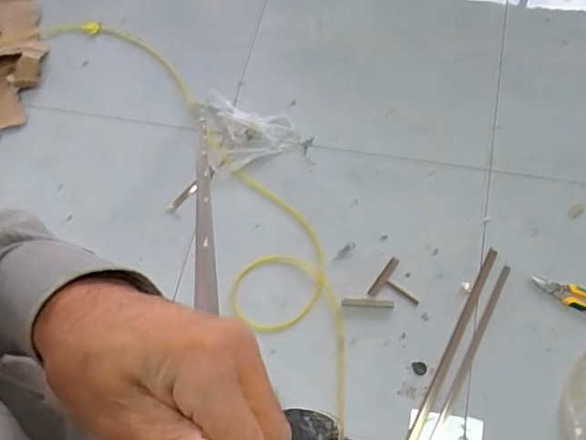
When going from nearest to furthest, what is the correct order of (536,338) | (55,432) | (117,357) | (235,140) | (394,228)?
1. (117,357)
2. (55,432)
3. (536,338)
4. (394,228)
5. (235,140)

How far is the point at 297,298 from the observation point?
4.688 feet

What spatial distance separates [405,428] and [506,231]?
1.909 feet

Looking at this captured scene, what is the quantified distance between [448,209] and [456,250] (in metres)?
0.120

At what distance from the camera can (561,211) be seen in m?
1.396

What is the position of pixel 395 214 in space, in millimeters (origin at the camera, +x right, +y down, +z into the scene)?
(282, -14, 1472)

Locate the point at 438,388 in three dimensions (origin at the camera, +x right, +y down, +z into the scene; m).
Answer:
(0.357, 0.413, 1.281)

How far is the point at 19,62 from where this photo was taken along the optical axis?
1813mm

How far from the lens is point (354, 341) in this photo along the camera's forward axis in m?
1.350

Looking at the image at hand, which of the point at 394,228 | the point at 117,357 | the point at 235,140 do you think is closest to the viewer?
the point at 117,357

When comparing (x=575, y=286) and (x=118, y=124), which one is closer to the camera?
(x=575, y=286)

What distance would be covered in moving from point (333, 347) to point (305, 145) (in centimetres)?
59.6

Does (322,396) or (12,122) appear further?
(12,122)

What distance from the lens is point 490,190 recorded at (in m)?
1.442

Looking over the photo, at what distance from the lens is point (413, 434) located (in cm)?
125.0

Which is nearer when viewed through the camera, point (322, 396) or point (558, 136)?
point (322, 396)

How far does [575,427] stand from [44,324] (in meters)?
1.247

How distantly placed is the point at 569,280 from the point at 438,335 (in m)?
0.386

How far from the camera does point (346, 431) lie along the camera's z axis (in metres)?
1.274

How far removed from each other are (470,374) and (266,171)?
0.779 metres

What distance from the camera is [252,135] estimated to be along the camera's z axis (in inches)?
65.17

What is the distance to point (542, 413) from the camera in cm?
122.9

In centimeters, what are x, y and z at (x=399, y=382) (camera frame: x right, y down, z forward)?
(26.3, 40.0, 129.8)
